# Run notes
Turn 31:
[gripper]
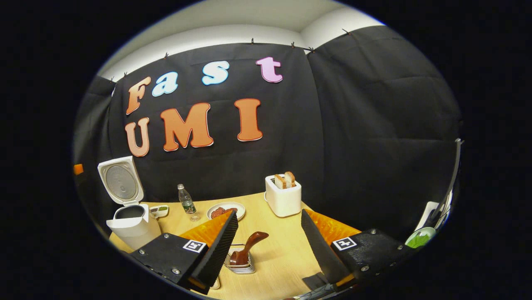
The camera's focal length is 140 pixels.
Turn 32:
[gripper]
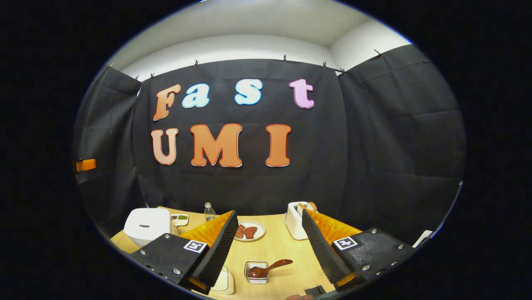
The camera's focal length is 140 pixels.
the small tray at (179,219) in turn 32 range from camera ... 610 millimeters.
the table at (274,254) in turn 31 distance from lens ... 298 millimeters.
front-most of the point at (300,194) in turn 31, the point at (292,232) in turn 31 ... The point at (292,232) in turn 31.
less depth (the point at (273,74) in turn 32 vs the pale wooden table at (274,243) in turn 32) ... The pale wooden table at (274,243) in turn 32.
